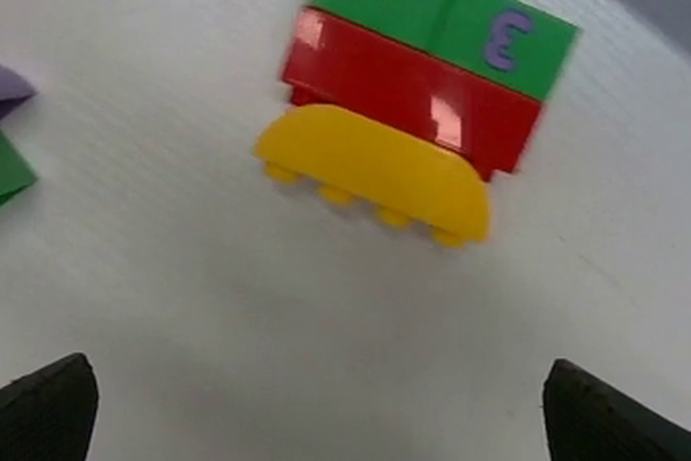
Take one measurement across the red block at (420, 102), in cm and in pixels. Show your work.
True size ~ 6.1 cm
Edge pixels: (291, 51), (524, 143)
Apparent size = sqrt((524 - 291)**2 + (143 - 51)**2) = 251 px
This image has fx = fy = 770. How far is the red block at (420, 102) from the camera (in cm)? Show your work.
Distance = focal length * true size / apparent size = 770 * 6.1 / 251 = 18.7 cm
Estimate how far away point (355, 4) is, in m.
0.182
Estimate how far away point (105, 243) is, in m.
0.234
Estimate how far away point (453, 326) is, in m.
0.238
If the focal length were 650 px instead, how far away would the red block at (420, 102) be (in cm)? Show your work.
Distance = focal length * true size / apparent size = 650 * 6.1 / 251 = 15.8 cm
